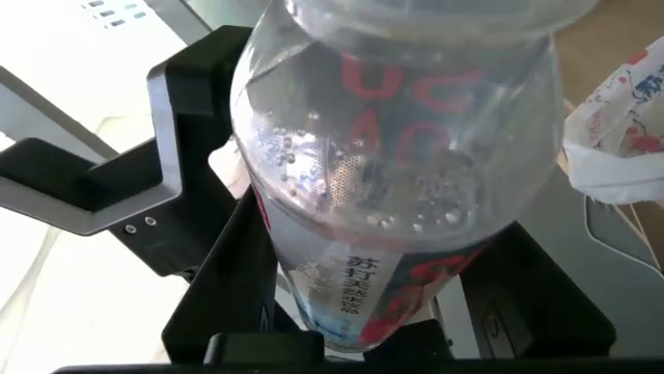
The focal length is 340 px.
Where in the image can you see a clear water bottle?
[405, 187]

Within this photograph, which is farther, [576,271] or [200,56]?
[576,271]

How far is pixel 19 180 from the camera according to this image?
0.755ft

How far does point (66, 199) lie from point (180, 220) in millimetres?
83

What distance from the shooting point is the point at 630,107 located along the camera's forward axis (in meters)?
0.556

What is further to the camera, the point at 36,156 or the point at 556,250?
the point at 556,250

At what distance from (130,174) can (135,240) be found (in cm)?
5.2

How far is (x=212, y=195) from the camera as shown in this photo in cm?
25.1

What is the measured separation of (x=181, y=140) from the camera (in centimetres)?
20.5

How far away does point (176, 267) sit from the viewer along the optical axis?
278 mm

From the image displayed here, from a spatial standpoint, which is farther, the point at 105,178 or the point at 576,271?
the point at 576,271

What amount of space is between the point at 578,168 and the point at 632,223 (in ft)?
2.526

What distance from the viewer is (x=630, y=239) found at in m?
1.120

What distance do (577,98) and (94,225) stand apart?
86.1cm

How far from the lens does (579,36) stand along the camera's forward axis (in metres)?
0.843

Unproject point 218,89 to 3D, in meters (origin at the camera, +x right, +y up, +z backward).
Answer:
(-0.057, 0.049, -0.172)

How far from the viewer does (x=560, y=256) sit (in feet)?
4.060

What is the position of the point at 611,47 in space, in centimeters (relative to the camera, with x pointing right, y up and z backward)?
(62.1, 30.6, -74.5)
